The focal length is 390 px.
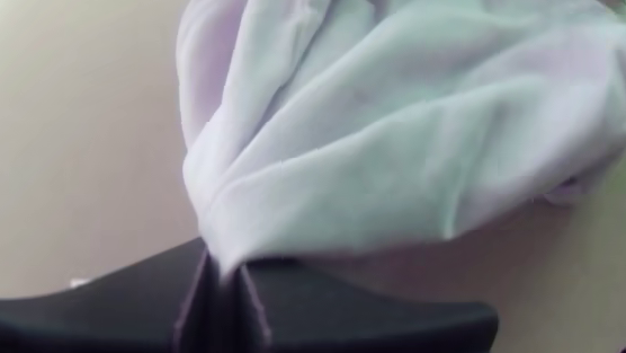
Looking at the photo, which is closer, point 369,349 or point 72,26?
point 369,349

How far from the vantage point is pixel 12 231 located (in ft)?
0.705

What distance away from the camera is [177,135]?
0.788ft

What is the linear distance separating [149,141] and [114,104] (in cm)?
4.2

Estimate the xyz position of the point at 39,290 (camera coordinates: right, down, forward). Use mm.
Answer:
(-178, 83, 207)

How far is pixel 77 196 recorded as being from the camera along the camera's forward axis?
0.226m

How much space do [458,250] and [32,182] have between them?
0.967ft

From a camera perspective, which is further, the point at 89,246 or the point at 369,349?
the point at 89,246

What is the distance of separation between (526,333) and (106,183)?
0.303 m

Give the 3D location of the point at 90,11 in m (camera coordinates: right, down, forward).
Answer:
(-0.180, -0.138, 0.263)

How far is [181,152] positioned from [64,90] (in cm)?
11.3

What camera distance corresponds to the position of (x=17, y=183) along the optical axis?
0.224m

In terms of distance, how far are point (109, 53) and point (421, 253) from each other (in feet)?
0.852

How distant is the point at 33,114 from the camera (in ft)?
0.781

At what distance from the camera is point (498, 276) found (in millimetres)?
230

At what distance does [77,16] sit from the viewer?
0.858 ft

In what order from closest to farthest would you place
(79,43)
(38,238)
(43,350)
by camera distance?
(43,350), (38,238), (79,43)

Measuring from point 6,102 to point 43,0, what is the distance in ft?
0.354

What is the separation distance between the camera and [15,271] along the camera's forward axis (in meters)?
0.208

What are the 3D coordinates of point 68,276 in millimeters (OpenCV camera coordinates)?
(-156, 70, 212)

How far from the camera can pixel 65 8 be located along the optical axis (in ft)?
0.866

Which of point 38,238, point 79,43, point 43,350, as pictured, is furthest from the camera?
point 79,43

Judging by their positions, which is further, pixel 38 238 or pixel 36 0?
pixel 36 0
